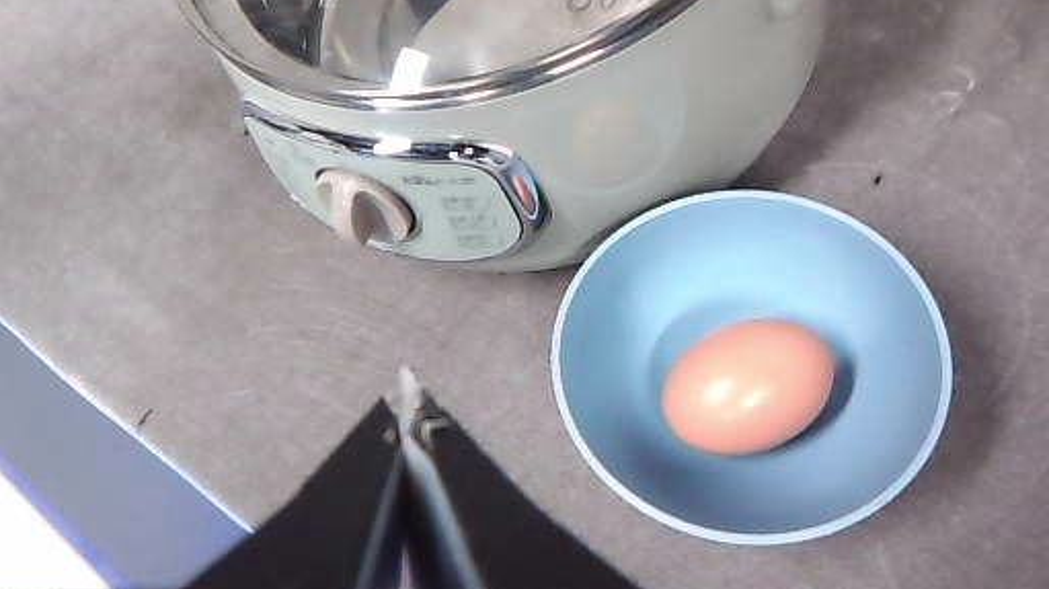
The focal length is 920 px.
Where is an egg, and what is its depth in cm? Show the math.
Position in the image: (746, 390)
Edges: (748, 321), (748, 452)
Span in the image = 452 − 321 = 131 px
True span ≈ 4.4 cm
Distance from the camera = focal length × true span / span in the image = 920 × 4.4 / 131 = 30.9 cm
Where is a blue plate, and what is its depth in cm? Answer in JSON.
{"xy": [701, 263], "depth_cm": 34.7}
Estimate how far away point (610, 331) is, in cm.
34.5
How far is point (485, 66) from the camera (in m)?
0.411
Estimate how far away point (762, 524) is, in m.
0.286
